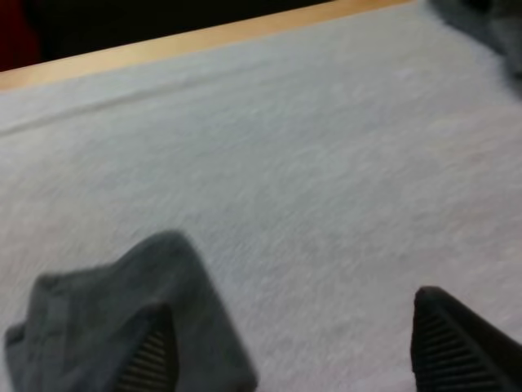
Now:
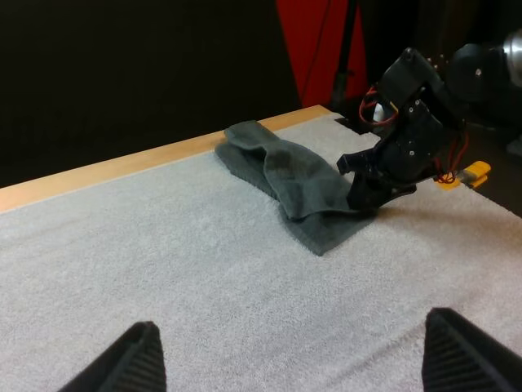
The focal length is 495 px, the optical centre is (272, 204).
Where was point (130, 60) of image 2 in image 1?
out of view
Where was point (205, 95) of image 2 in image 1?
out of view
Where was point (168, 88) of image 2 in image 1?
out of view
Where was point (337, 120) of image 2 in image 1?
out of view
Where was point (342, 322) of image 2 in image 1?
out of view
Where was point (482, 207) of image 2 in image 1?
out of view
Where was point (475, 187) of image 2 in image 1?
out of view
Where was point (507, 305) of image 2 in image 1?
out of view
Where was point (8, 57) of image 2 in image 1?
out of view
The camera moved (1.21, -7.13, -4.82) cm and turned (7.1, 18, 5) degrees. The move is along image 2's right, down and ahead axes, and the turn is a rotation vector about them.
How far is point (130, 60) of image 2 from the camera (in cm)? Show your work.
Match in image 1: out of view, so can't triangulate
Estimated depth ~ 116.4 cm
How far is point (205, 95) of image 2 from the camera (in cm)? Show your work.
Match in image 1: out of view, so can't triangulate
Estimated depth ~ 133.6 cm
